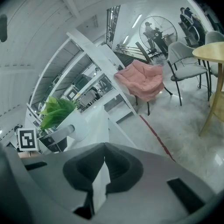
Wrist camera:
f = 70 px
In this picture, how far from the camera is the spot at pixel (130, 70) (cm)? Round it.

Estimated at 124 cm.

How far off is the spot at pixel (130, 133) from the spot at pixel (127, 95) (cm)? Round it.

About 92 cm.

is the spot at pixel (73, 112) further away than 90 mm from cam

yes

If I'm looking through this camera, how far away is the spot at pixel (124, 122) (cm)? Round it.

Depth: 133 cm.

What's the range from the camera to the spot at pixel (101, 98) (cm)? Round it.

The spot at pixel (101, 98) sits about 158 cm away.

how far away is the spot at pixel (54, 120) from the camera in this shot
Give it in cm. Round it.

The depth is 17 cm.

